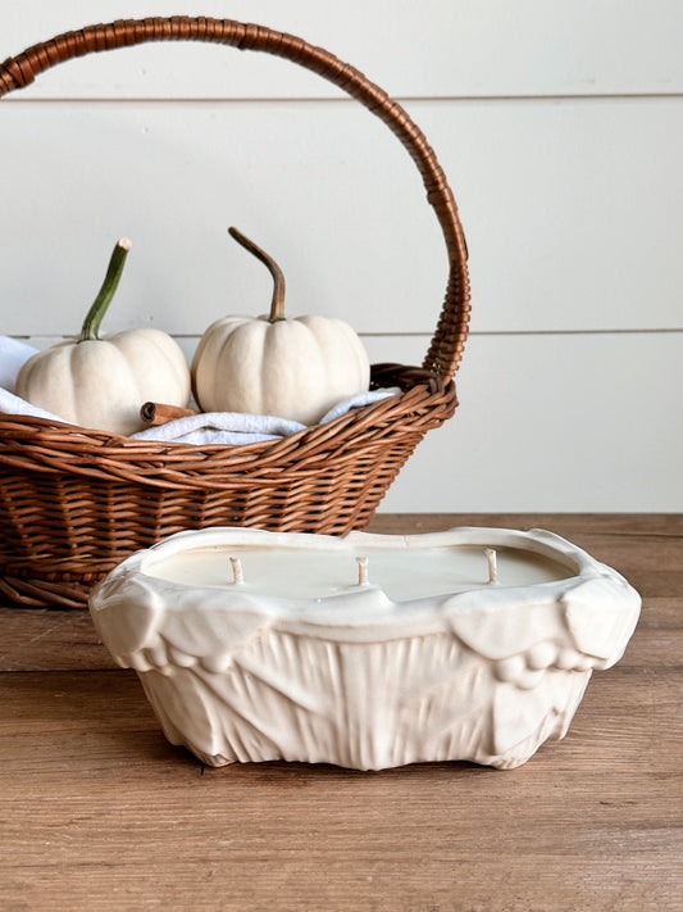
Which object is physically larger, the white ceramic candle vessel or the pumpkin stem at (105,291)? the white ceramic candle vessel
Which object is physically larger, the candle wax or the brown pumpkin stem at (272,270)? the candle wax
I'm trying to figure out if the candle wax or the pumpkin stem at (105,291) is closer to the camera. Which? the candle wax
Give me the depth of the white pumpkin at (277,359). 71.8 cm
